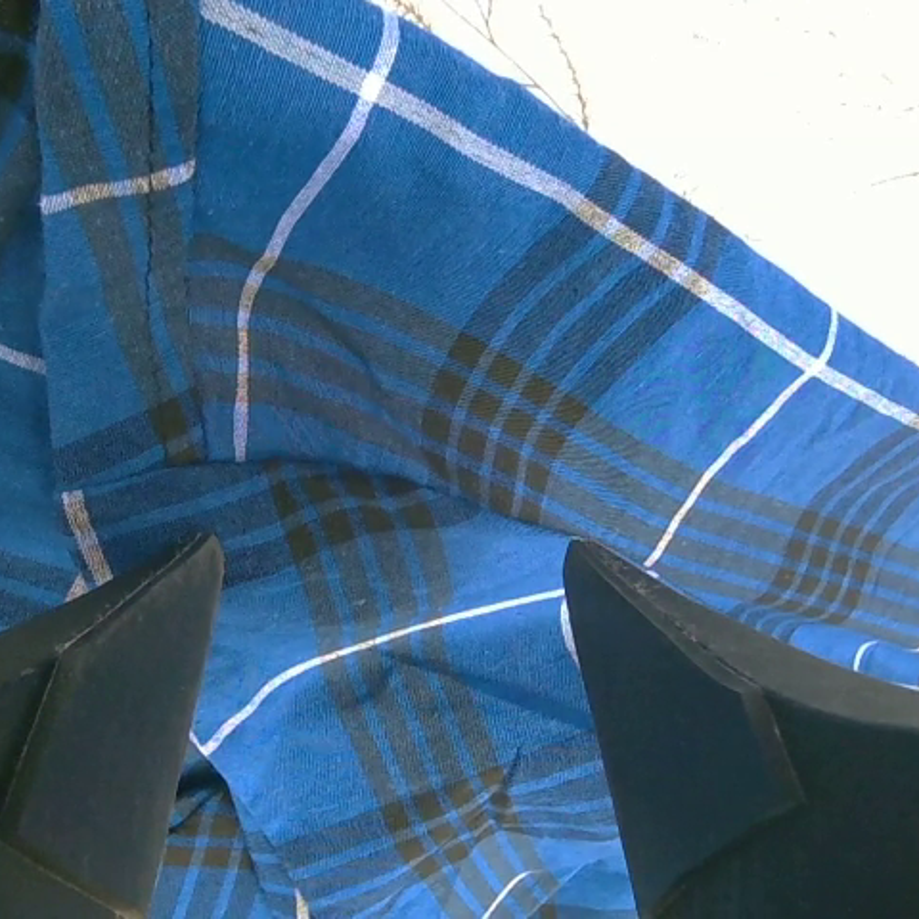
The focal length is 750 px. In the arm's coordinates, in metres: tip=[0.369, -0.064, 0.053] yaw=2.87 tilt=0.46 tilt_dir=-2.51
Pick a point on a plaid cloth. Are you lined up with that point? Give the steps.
Plaid cloth: at (255, 272)
Going straight down, the gripper lands at: (370, 516)
Error right in the image ≈ -0.019 m
Error up in the image ≈ 0.052 m
Image right, in the arm's axes = (cos(yaw), sin(yaw)) = (cos(2.87), sin(2.87)) = (-0.963, 0.268)
Image up, in the arm's axes = (-sin(yaw), cos(yaw)) = (-0.268, -0.963)
Move = error right × image right + error up × image up = -0.019 × (-0.963, 0.268) + 0.052 × (-0.268, -0.963) = (0.004, -0.055) m
New position = tip + move = (0.369, -0.064) + (0.004, -0.055) = (0.373, -0.119) m
Length of the move = √(0.004² + (-0.055)²) = 0.055 m
Lined up (within 0.02 m)? 0.055 ≥ 0.02, so no
